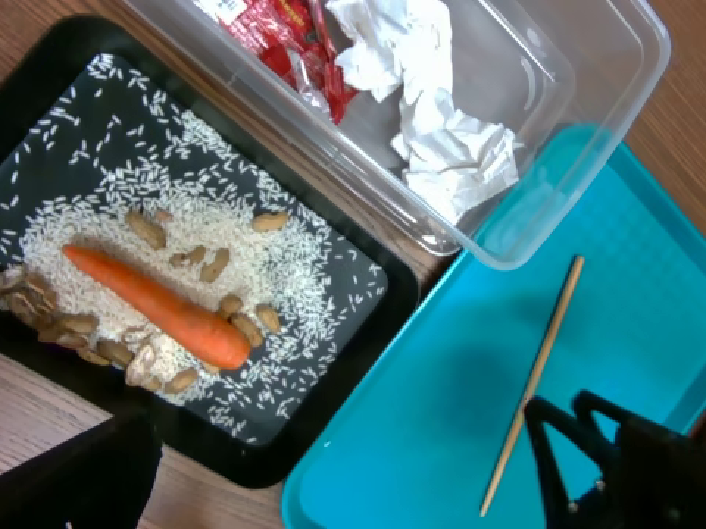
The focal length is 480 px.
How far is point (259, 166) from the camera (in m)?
0.33
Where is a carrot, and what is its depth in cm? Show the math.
Position in the image: (156, 300)
Edges: (91, 248), (243, 362)
Apparent span = sqrt((243 - 91)^2 + (362 - 248)^2) = 190 px
Physical span: about 11.9 cm
Distance from the camera = focal length * physical span / apparent span = 480 * 11.9 / 190 = 30.1 cm
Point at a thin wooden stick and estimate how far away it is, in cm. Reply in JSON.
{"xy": [536, 373], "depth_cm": 41.3}
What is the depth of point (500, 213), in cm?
37.1
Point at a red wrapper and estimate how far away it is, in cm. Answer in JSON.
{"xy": [289, 36], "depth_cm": 30.5}
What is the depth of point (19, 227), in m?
0.29
